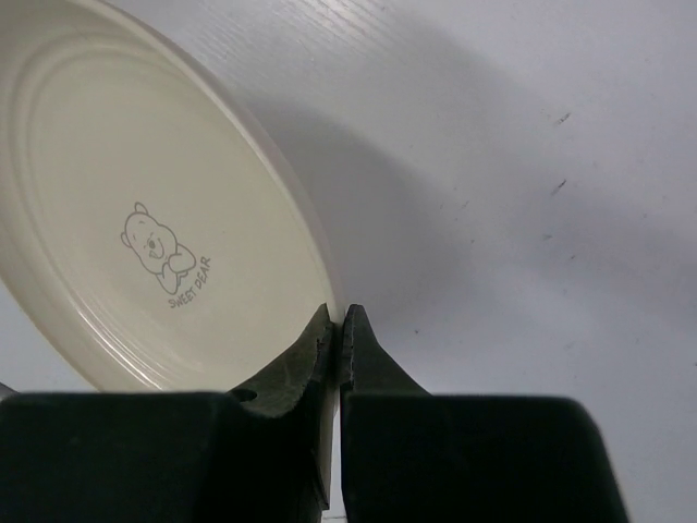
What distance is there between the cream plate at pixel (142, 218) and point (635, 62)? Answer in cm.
24.6 centimetres or so.
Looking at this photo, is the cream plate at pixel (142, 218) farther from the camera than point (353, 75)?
nope
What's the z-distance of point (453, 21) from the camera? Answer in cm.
Close to 21.7 centimetres.
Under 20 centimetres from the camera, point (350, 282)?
nope
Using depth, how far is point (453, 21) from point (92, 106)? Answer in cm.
I'd say 17.2 centimetres.
